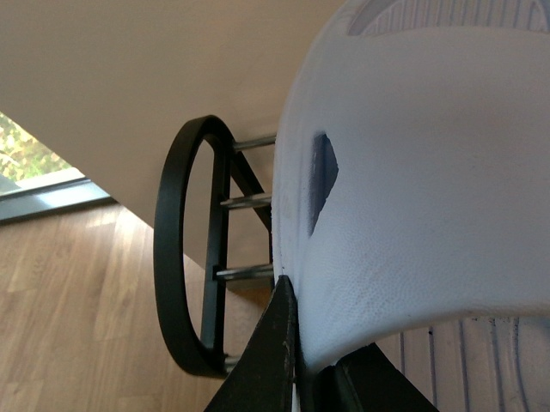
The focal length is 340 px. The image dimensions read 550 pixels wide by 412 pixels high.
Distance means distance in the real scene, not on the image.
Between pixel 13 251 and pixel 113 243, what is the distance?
37.7 centimetres

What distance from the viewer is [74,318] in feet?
2.945

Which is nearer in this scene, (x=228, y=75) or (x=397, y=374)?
(x=397, y=374)

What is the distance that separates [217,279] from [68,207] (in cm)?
106.8

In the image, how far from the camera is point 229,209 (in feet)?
0.878

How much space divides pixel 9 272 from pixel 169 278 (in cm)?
116.7

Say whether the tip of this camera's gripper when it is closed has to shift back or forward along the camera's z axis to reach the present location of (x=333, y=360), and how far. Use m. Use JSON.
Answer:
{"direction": "back", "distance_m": 0.034}

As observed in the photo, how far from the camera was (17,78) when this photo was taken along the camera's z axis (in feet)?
0.920

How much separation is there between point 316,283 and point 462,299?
28 mm

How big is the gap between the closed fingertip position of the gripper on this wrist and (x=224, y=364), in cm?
12.4

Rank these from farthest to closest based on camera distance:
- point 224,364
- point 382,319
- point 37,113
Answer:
point 37,113
point 224,364
point 382,319

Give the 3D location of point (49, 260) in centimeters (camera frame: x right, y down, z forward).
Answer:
(-68.0, 15.2, 102.2)

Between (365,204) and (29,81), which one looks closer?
(365,204)

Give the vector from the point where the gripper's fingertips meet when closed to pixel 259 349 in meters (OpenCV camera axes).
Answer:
(-0.011, 0.005, -0.032)

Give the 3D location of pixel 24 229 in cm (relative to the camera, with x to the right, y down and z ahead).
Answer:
(-82.7, 6.4, 111.8)

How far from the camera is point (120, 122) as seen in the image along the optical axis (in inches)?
12.94

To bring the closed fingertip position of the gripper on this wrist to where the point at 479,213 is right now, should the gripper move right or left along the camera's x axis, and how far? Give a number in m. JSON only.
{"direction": "right", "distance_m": 0.030}

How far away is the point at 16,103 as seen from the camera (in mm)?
303

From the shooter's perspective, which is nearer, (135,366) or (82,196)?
(135,366)

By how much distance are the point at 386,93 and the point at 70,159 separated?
38.2 cm

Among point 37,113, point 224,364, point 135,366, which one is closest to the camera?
point 224,364

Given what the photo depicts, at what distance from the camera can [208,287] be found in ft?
0.750

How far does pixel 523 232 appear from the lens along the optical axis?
0.201ft

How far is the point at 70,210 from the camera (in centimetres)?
110.4

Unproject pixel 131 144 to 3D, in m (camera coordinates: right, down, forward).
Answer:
(-0.150, -0.069, 0.357)

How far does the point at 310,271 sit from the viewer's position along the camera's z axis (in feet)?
0.253

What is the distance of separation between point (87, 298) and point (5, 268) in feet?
1.187
